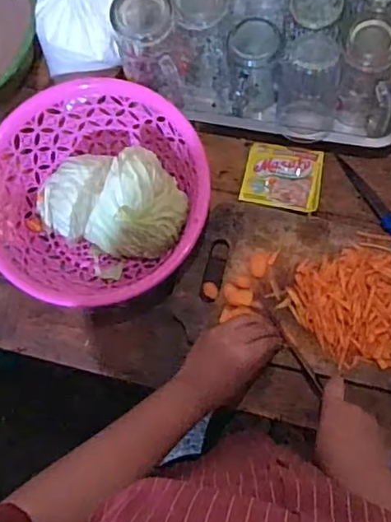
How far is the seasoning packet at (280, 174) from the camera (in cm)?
68.4
